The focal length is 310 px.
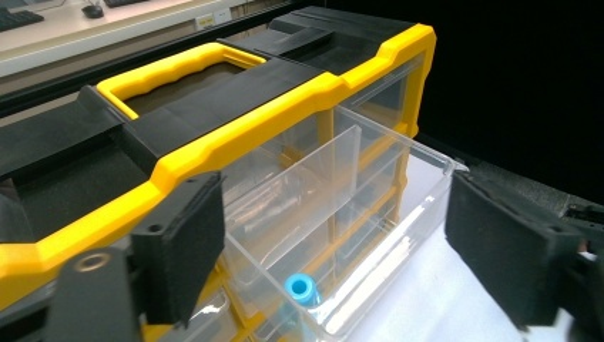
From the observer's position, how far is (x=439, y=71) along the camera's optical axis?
1287 millimetres

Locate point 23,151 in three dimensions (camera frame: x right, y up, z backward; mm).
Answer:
(-154, 11, -169)

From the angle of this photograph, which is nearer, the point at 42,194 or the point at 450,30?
the point at 42,194

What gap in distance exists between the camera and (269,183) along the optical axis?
17.6 centimetres

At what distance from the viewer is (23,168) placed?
157mm

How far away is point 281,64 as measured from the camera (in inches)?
9.04

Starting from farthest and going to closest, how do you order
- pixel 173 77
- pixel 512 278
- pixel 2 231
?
pixel 173 77, pixel 2 231, pixel 512 278

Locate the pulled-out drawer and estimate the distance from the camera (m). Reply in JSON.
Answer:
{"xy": [399, 235], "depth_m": 0.135}

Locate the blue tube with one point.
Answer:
(304, 289)

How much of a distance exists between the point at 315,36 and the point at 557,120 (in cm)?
118.0

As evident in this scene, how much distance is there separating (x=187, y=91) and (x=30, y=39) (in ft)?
3.746

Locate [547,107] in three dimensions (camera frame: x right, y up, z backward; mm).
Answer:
(848, 220, -1061)

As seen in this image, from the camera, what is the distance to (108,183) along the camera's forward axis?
0.508 ft

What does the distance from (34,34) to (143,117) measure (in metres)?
1.222

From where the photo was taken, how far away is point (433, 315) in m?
0.390

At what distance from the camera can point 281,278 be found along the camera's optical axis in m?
0.296

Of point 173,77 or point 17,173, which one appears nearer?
point 17,173

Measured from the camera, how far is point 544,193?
1.279 m
